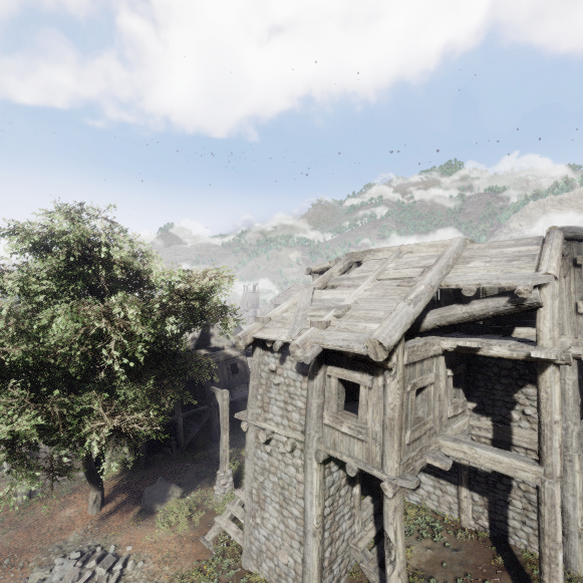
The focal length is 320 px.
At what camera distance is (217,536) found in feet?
39.3

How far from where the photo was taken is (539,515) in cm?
725

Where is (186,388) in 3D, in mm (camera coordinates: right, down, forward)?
(-7653, 7120, 23143)

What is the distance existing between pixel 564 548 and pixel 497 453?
3.73 m

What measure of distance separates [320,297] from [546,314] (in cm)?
605

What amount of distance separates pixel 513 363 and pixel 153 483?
57.2 ft

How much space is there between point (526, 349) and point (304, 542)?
7526 millimetres

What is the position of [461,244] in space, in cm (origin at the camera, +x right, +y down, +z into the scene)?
(534, -146, 1018)

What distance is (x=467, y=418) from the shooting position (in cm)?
1017

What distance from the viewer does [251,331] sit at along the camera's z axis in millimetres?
10177

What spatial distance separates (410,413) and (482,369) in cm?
404

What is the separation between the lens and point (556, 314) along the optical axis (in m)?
7.29

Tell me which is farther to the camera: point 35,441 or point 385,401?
point 35,441

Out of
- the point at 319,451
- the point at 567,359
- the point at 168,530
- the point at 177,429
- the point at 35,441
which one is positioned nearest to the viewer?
the point at 567,359

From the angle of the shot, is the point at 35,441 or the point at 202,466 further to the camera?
the point at 202,466

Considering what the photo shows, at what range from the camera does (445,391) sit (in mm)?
9015

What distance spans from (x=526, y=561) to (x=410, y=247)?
9872 mm

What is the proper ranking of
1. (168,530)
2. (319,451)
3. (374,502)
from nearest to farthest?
(319,451) → (374,502) → (168,530)

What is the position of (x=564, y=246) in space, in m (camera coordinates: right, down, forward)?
(7.47, -1.21, 8.85)

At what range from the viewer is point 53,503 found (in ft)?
52.1

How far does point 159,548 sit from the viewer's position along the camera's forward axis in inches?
469

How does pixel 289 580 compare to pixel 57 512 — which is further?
pixel 57 512

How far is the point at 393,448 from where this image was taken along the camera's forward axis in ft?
23.6
